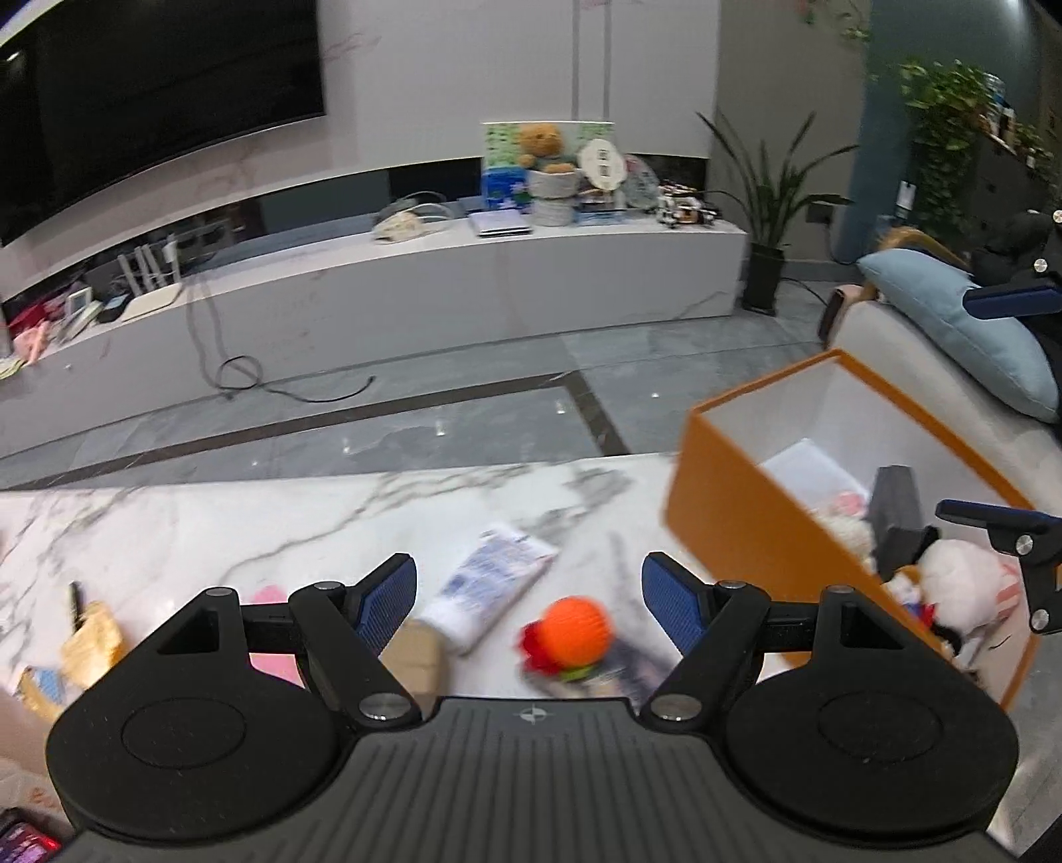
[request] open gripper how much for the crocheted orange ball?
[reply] 4.0 cm
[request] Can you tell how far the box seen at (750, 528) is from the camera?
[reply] 30.1 cm
